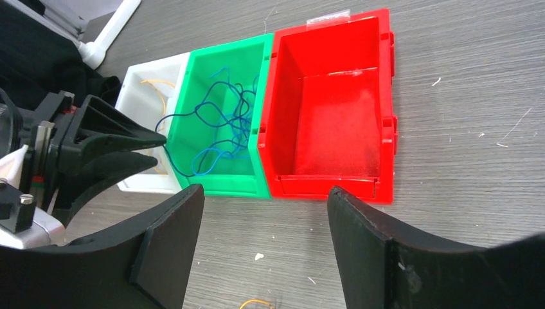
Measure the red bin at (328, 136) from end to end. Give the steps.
Real size ≈ 18.0 cm
Endpoints: (324, 198), (334, 20)
Size in pixels = √((334 - 324)² + (198 - 20)²) = 178 px
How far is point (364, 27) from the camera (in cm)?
27.7
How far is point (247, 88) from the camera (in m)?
0.402
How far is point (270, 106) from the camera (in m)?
0.278
